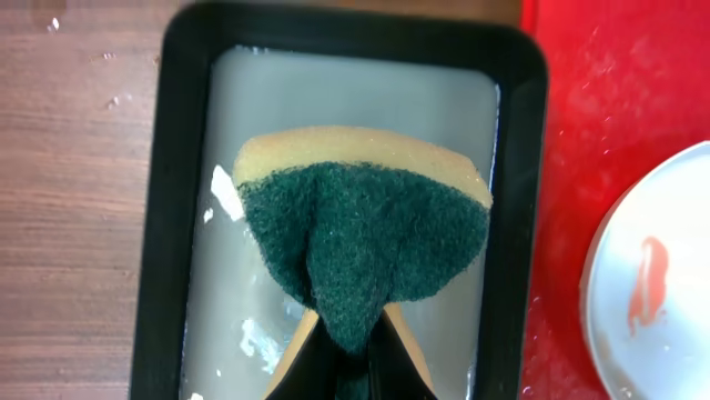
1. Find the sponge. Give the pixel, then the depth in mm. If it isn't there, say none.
(x=366, y=227), 66 millimeters
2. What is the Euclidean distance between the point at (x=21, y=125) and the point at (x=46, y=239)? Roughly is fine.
I'd say 71 millimeters.
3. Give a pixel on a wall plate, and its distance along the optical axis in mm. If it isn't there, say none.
none
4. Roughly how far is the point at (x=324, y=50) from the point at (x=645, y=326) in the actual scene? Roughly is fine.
Looks like 244 millimeters.
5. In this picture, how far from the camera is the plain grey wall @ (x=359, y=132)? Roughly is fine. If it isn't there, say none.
none
